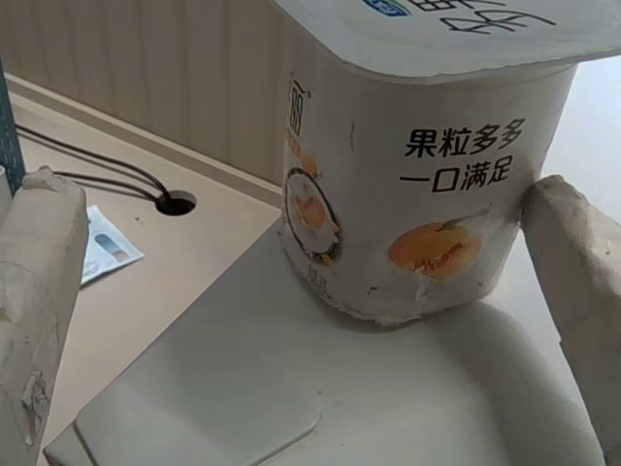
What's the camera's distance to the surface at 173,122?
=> From the lens, the surface at 173,122 is about 95.1cm away.
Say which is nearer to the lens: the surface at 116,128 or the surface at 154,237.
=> Measured from the camera, the closer of the surface at 116,128 and the surface at 154,237 is the surface at 154,237.
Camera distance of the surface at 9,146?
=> The distance from the camera to the surface at 9,146 is 74.1cm.
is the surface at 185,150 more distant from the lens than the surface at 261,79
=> Yes
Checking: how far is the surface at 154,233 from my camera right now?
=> In camera coordinates, the surface at 154,233 has a depth of 84.9cm.
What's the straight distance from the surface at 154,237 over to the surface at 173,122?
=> Measured point to point, the surface at 154,237 and the surface at 173,122 are 20.4cm apart.
